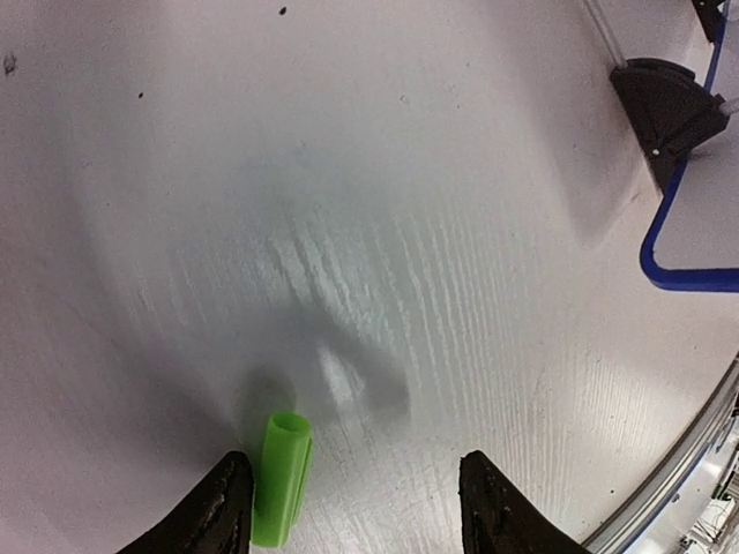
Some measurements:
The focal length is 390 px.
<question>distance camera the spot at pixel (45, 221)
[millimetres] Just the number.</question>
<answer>67</answer>
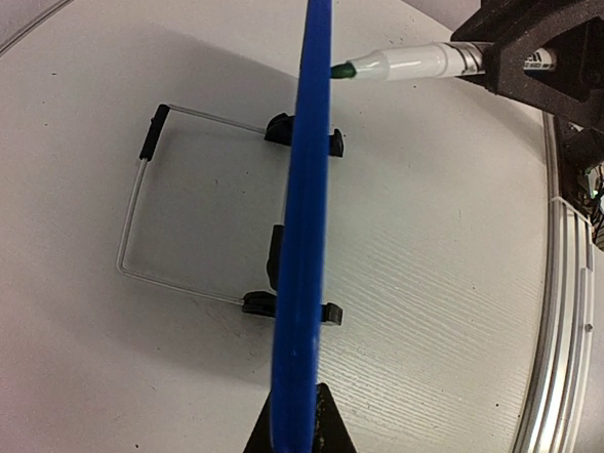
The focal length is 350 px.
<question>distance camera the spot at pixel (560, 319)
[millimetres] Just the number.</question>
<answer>321</answer>
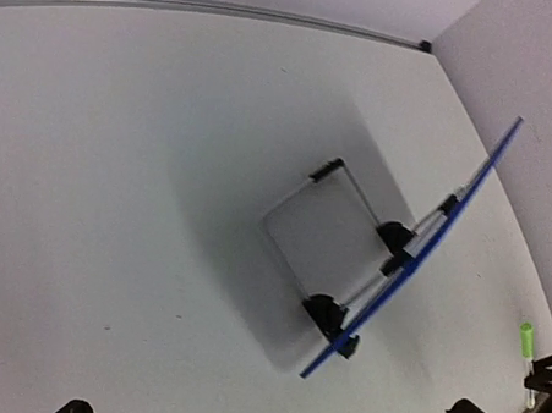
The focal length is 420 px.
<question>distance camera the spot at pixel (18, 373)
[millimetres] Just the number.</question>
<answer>260</answer>
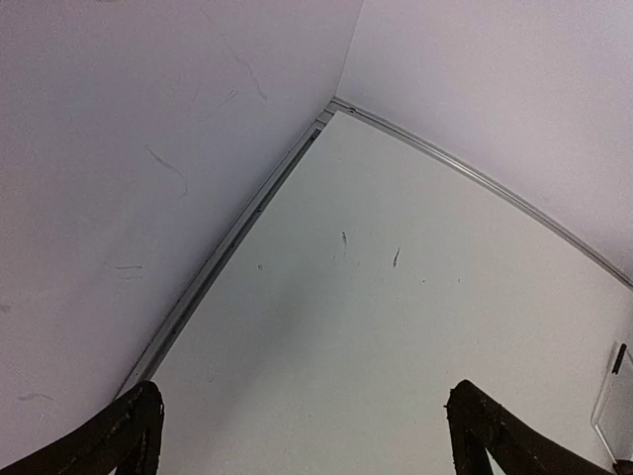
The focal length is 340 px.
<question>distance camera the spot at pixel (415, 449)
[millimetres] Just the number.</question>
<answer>264</answer>
